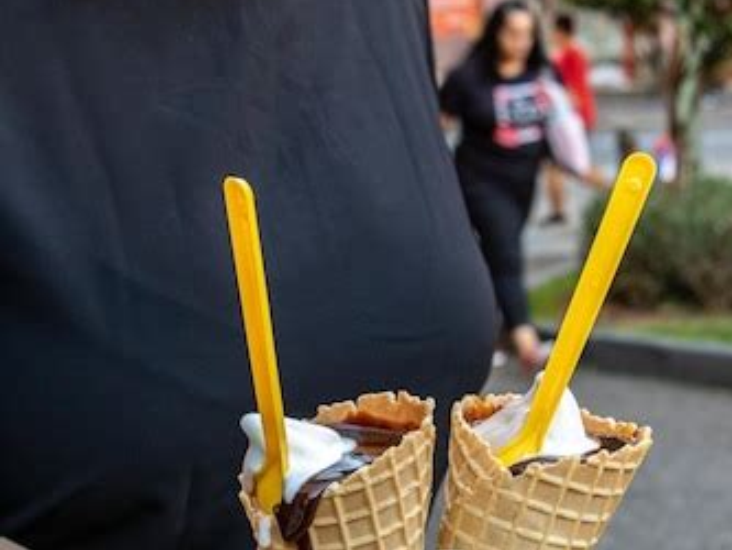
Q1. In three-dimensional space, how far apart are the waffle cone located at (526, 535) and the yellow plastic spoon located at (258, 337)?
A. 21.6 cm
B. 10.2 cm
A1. B.

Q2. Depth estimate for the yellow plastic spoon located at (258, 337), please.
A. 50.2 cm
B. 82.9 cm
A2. B.

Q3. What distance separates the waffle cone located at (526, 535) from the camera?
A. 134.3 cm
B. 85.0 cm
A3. B.

